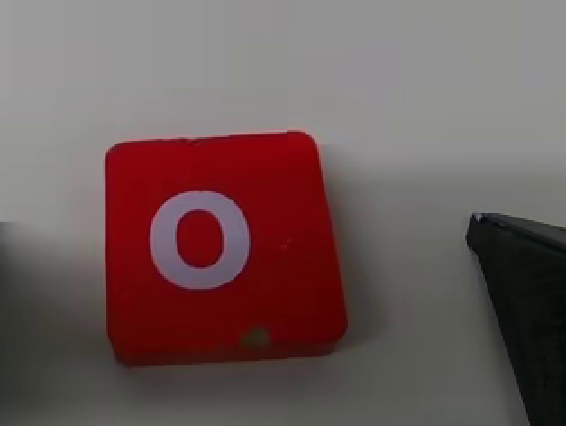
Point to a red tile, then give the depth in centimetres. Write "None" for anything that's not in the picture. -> [220, 248], 9.2 centimetres
